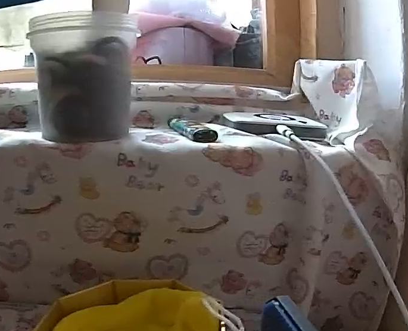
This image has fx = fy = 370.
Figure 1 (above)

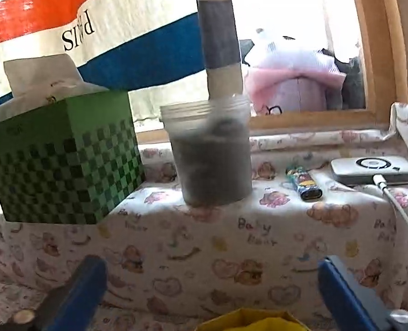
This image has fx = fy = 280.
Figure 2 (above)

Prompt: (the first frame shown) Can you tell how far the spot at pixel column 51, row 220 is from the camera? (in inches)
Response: About 10.5 in.

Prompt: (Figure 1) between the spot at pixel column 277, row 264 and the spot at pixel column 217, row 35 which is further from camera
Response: The spot at pixel column 217, row 35 is further.

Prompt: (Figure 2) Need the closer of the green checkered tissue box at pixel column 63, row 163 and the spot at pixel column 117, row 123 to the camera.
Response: It looks like the green checkered tissue box at pixel column 63, row 163 is nearer.

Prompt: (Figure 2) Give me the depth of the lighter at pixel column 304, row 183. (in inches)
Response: 10.5 in or so.

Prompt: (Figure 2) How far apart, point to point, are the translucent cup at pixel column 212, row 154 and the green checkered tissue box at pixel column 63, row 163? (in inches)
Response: ~5.9 in

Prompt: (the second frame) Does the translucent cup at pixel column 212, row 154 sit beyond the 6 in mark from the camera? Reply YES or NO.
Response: YES

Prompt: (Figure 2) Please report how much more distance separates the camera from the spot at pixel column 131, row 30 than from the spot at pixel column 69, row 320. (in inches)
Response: The spot at pixel column 131, row 30 sits 8.2 in further back.

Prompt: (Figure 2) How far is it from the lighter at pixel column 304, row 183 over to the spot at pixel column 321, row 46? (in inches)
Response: I'd say 9.8 in.

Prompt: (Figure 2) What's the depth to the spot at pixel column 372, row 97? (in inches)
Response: About 13.3 in from the camera.

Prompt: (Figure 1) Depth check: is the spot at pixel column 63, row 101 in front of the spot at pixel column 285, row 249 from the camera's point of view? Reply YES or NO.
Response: YES

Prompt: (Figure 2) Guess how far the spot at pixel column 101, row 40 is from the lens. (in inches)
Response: Looks like 12.2 in.

